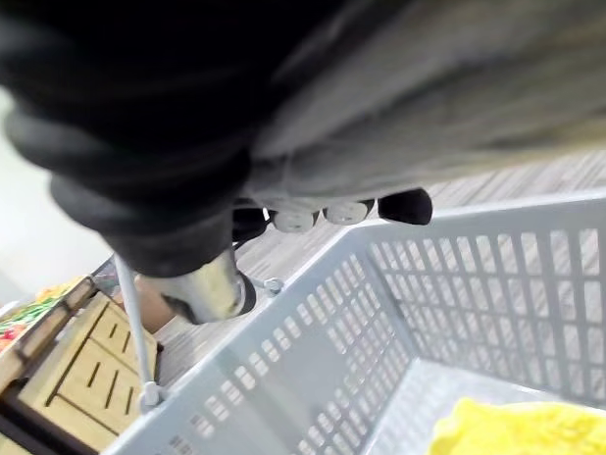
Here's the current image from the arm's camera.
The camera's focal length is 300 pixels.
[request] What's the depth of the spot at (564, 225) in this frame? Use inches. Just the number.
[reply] 7.3
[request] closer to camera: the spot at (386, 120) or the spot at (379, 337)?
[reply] spot at (386, 120)
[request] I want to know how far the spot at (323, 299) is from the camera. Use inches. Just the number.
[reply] 10.7
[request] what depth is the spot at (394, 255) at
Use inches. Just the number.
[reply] 11.3
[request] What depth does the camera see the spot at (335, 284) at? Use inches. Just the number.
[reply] 11.1
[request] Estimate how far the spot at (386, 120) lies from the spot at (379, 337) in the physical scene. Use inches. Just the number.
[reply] 11.3
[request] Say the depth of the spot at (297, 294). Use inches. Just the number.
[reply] 10.2
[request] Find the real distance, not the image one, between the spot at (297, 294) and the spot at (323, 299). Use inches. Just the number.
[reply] 1.1
